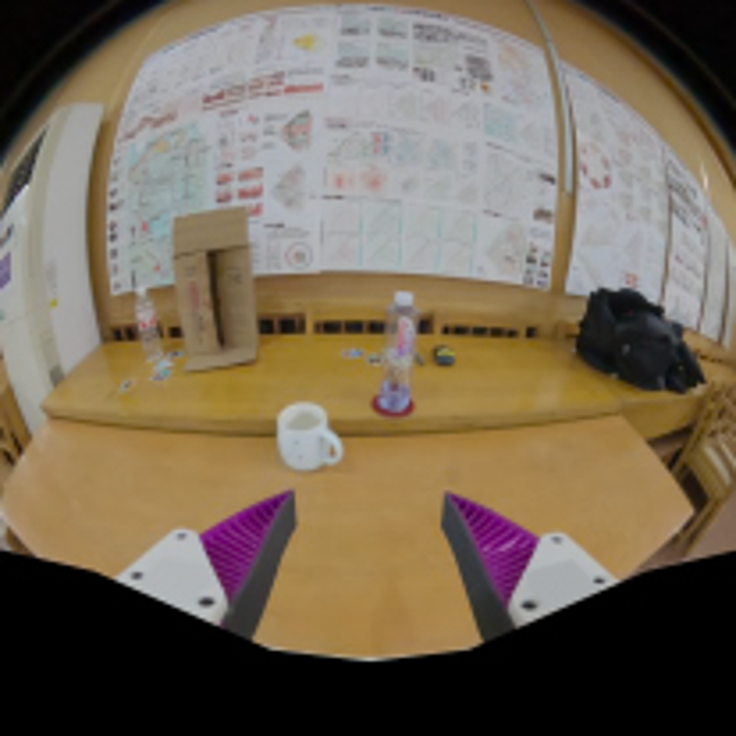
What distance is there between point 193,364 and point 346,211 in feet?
2.05

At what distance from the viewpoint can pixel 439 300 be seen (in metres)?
1.02

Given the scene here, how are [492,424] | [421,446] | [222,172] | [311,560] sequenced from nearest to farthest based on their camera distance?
[311,560], [421,446], [492,424], [222,172]

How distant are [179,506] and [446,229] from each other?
3.307 feet

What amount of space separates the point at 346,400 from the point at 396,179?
674mm

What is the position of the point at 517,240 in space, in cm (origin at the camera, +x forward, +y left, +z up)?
(92.0, -51.2, 44.7)

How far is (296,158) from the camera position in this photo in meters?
0.76

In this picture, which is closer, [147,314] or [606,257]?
[147,314]

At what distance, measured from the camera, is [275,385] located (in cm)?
70.0

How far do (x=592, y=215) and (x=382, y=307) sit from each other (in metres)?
0.95

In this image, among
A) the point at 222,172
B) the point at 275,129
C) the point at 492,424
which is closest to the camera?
the point at 492,424

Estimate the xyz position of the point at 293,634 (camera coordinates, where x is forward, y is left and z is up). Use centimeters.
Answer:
(27.0, 9.6, -33.4)

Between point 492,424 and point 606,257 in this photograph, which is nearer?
point 492,424

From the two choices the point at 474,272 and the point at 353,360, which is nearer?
the point at 353,360

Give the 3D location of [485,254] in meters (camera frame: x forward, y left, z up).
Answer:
(0.943, -0.391, 0.384)

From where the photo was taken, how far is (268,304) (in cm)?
98.4

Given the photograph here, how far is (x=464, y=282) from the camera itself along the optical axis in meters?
1.00

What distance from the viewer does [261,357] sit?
32.58 inches

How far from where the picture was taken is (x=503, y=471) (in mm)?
543

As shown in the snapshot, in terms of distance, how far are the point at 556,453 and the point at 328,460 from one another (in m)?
0.49

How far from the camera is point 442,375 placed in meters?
0.78

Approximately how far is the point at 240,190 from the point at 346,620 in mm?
1070

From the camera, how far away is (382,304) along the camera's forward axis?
3.307 feet
